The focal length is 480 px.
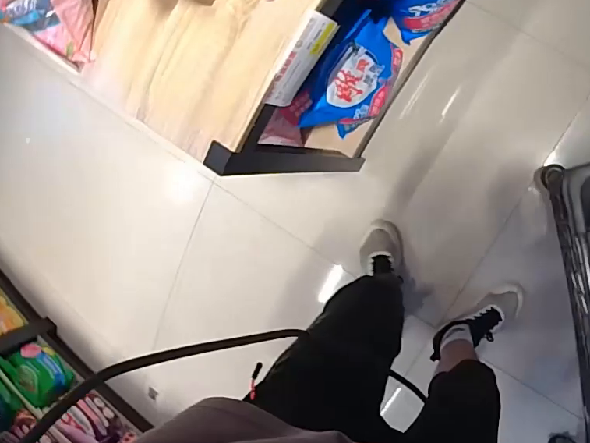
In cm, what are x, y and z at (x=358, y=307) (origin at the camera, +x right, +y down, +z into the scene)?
(9.6, 13.1, 72.2)

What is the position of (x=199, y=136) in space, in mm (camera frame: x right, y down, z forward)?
(-147, -126, 703)

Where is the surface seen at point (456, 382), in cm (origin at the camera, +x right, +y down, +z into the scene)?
(28.8, 29.4, 80.4)

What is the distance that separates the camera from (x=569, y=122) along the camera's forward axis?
102.1cm

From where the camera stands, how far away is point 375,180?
1.260 metres

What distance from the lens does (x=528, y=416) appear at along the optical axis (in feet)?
3.833

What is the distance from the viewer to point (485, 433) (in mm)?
636

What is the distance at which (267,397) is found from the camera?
550mm

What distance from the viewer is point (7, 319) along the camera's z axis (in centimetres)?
174.6

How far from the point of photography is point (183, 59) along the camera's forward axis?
71.4 cm

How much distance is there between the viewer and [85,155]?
8.242 feet

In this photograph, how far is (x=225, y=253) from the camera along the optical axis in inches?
58.16
